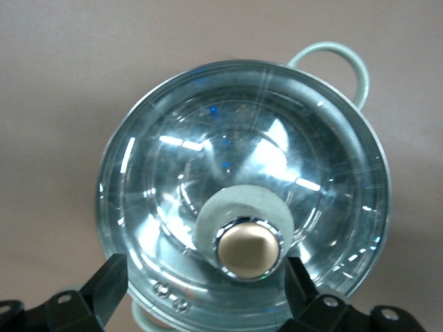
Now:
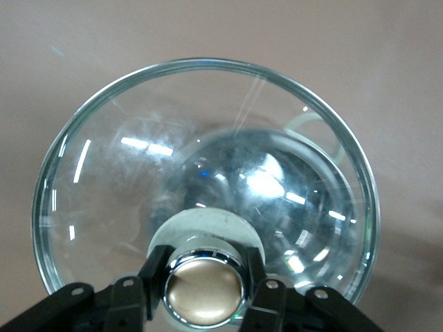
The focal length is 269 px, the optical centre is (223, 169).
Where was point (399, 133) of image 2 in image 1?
[434, 87]
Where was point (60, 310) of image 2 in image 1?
on the gripper
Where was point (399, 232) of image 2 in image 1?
[428, 213]
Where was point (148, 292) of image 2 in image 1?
on the gripper
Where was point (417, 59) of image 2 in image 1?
out of view
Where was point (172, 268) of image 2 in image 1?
moved
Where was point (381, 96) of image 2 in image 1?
[412, 39]
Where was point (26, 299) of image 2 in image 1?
out of view
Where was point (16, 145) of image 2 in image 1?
out of view
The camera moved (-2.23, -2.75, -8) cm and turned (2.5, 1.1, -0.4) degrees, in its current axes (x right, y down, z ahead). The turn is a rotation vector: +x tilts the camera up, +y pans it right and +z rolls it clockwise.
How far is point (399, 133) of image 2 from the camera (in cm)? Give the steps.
In image 1: (434, 87)
Lens distortion: small
Corrected for the turn = (434, 87) rotated by (-2.5, -1.1, 0.4) degrees = (424, 102)
Parallax in y = 102 - 133 = -31 px
Pixels from centre = 102 - 169 = -67 px
Depth = (focal length * move down - pixels from centre * move ahead) / parallax = (269 * (-2.75) - (-67) * (-8)) / (-31) = (-739.75 - 536) / (-31) = -1275.75 / (-31) = 41.2 cm
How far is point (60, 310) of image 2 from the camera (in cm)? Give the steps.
In image 1: it moves with the camera, so can't triangulate
Depth ≈ 9.5 cm
